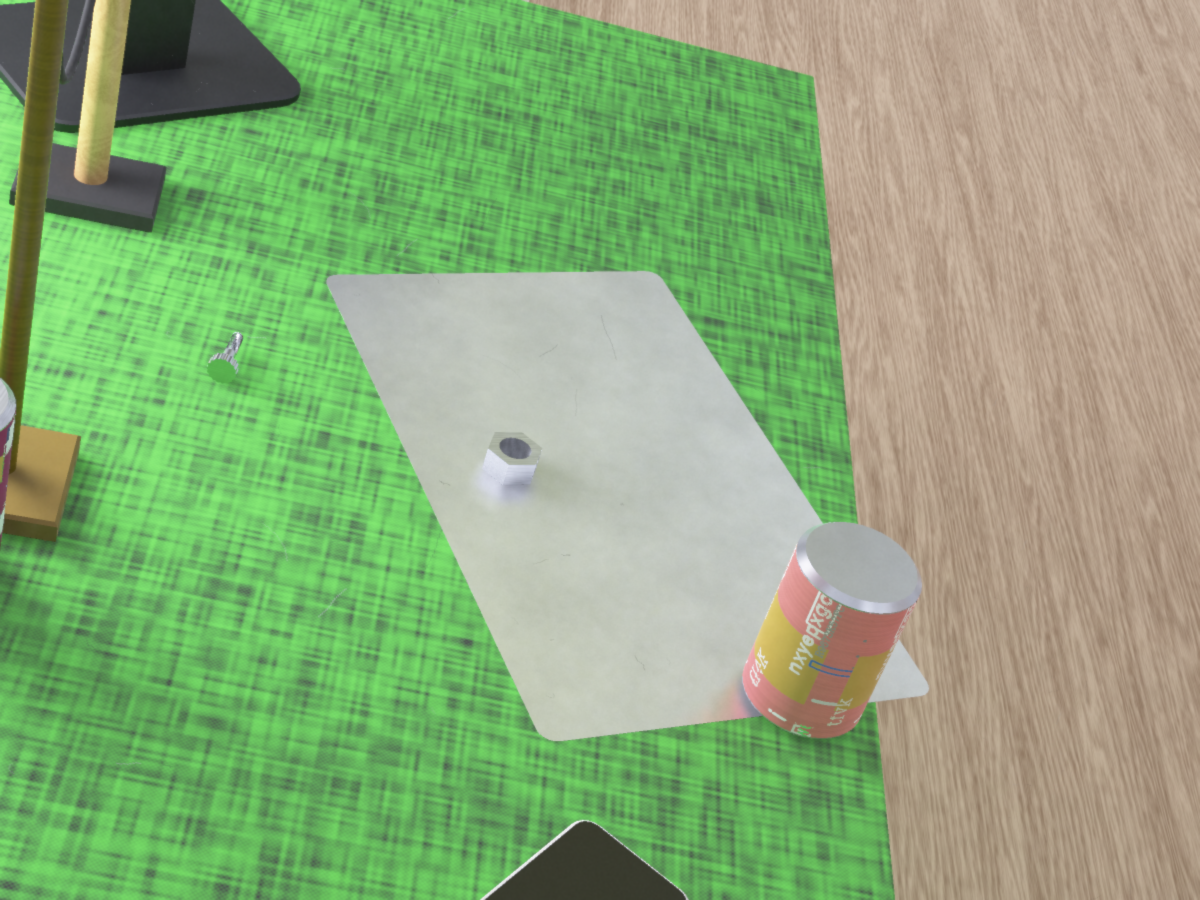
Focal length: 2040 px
the can at (831, 629) distance from lens - 1.13 m
the nut at (512, 458) camera range - 1.28 m
depth of the spot at pixel (863, 600) - 1.12 m
